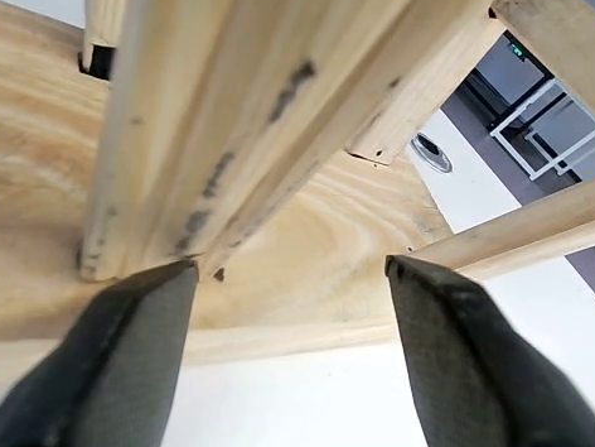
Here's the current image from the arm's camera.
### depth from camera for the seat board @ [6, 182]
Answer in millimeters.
Roughly 122 millimeters from the viewpoint.

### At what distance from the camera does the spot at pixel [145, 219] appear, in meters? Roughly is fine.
0.09 meters, roughly.

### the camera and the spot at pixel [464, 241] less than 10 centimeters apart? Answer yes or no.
no

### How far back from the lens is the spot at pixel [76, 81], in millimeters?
Depth: 163 millimeters.

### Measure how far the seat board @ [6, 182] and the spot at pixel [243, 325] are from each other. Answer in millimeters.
Straight line: 89 millimeters.

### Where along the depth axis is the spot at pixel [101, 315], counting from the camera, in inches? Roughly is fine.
I'd say 3 inches.

